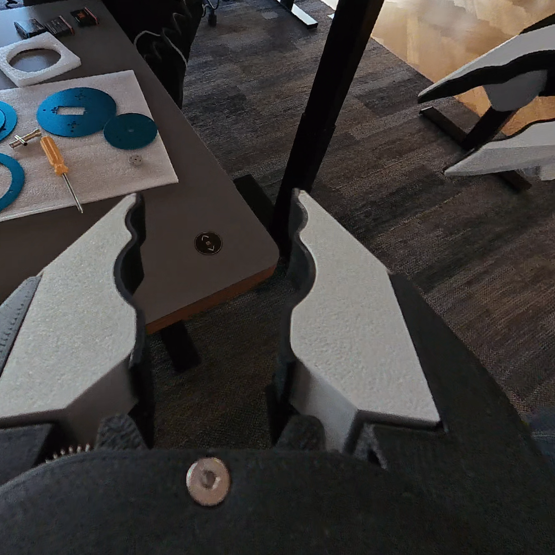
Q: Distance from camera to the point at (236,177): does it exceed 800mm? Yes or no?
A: Yes
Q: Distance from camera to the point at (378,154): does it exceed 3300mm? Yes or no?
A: No
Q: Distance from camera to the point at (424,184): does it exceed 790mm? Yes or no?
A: Yes
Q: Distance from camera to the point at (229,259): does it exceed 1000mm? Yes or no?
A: No
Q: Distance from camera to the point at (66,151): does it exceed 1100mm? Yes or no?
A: No
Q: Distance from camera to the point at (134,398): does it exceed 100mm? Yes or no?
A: No
